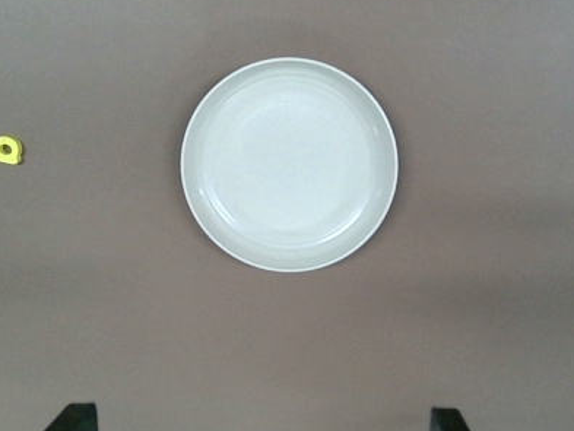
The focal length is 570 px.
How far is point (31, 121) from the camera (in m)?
0.530
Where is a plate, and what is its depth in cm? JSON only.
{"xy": [288, 145], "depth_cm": 53.1}
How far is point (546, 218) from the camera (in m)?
0.551
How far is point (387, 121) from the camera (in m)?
0.528
